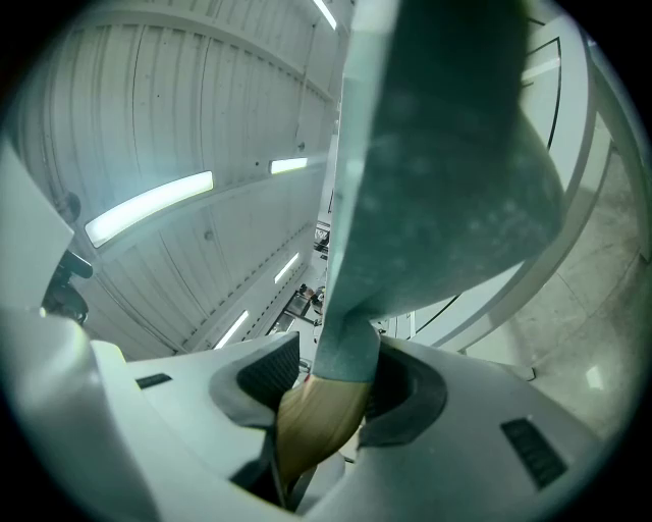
**Quick one: depth of the spot at pixel (213,262)?**
1.96 m

**What's the depth of the spot at pixel (188,278) in this frame?**
1.61 m

**Depth order question: does the spot at pixel (251,279) come after the spot at pixel (199,261) going away from the camera? Write 1 for yes and 0 for no.**
1

**Which sits further from the lens, the spot at pixel (228,184) or the spot at pixel (255,267)?**
the spot at pixel (255,267)

